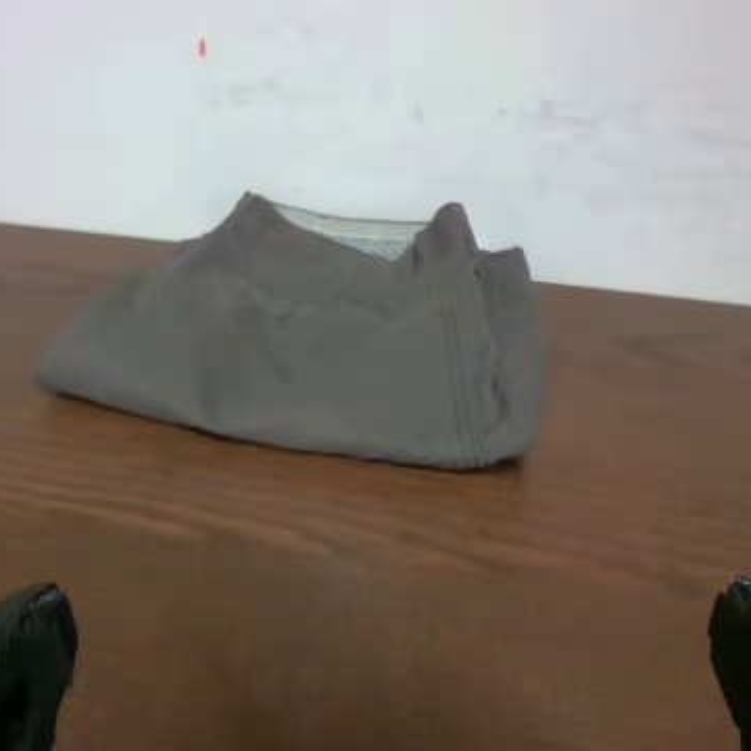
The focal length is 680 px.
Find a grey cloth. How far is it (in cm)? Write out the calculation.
Pixel: (295, 343)
Endpoints: (85, 305), (547, 344)
Apparent span = √((547 − 85)² + (344 − 305)²) = 464 px
True span ≈ 30.4 cm
Depth = focal length × true span ÷ apparent span = 680 × 30.4 ÷ 464 = 44.6 cm
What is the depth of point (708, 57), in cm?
49.8
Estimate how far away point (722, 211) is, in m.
0.558
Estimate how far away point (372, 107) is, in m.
0.530
